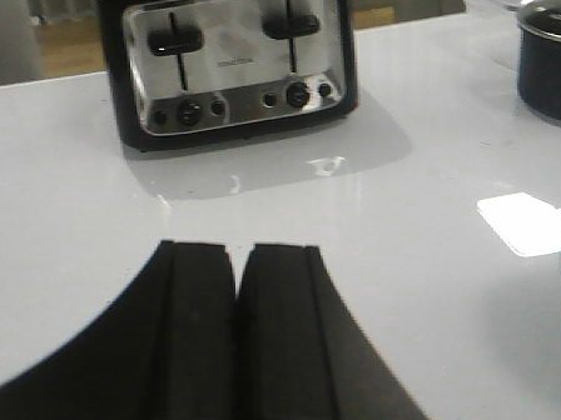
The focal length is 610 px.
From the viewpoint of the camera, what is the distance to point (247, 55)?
61.5 centimetres

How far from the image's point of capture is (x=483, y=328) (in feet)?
1.38

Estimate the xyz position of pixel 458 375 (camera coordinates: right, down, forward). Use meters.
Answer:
(0.106, 0.098, 0.389)

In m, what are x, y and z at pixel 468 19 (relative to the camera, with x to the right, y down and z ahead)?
(0.288, -0.292, 0.940)

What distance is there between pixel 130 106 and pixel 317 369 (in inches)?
22.52

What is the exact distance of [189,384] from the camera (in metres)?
0.08

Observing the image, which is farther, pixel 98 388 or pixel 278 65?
pixel 278 65

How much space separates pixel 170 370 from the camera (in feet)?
0.27

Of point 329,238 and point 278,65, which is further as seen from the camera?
point 278,65

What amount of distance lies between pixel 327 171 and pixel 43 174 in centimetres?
30.0

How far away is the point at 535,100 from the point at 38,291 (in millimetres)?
524

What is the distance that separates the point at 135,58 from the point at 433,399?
0.41m

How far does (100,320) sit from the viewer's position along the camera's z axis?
9.0cm

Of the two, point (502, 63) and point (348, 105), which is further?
point (502, 63)

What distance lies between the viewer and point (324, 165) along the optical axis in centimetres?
60.9

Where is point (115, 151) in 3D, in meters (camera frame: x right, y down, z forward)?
(-0.183, -0.064, 0.670)

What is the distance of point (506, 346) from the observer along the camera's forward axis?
406 mm

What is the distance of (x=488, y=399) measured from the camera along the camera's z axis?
37.4 cm

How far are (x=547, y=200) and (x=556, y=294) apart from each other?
117mm

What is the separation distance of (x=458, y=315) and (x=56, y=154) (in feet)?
1.52

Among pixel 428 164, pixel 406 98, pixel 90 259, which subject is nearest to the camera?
pixel 90 259

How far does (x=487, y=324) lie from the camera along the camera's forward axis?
16.60 inches

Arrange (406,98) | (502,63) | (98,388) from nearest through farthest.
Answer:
(98,388) → (406,98) → (502,63)
